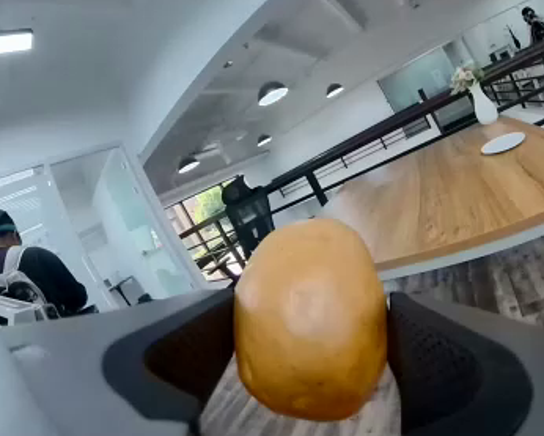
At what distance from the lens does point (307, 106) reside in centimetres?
674.1

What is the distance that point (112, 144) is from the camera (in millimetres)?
2773

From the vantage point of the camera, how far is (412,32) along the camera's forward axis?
168.27 inches

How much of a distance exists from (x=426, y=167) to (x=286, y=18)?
15.543 feet

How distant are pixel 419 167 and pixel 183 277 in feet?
10.488

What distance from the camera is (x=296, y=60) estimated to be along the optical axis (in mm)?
5388

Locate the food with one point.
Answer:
[312, 318]

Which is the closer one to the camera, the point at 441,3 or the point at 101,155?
the point at 101,155

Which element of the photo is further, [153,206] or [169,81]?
[153,206]

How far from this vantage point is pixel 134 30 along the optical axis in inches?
87.34

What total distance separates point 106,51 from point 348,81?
5882 millimetres

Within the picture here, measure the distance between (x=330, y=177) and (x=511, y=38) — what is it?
262.20 inches

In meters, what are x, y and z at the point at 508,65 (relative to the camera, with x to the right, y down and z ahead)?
(1.258, -0.785, 0.721)

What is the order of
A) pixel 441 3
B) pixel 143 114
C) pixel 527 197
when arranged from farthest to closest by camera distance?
pixel 441 3
pixel 143 114
pixel 527 197

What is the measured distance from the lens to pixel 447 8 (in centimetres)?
344.5

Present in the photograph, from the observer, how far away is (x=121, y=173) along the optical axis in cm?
307.7

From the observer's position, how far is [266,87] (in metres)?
3.406

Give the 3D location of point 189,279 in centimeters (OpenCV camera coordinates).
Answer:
(-110.3, 82.7, 317.3)
